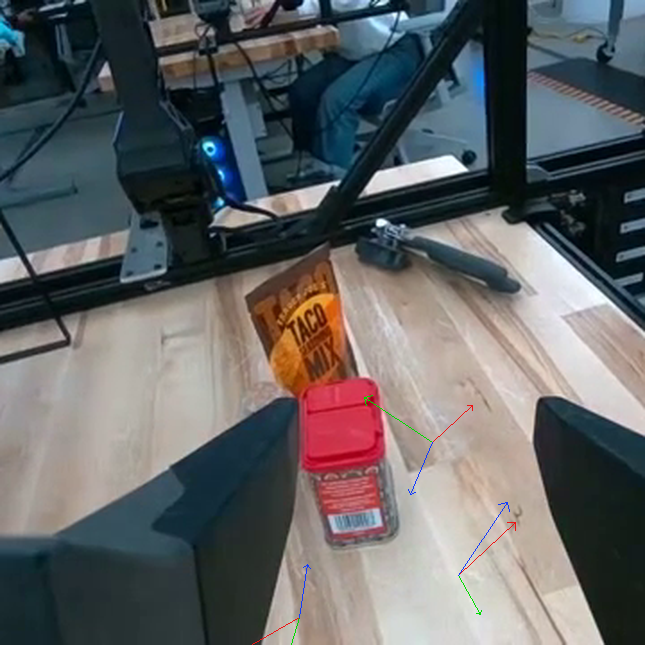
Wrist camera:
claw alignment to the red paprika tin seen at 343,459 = Left by 0.027 m, down by 0.118 m.
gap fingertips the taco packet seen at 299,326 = 0.286 m.
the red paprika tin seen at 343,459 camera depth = 0.312 m.
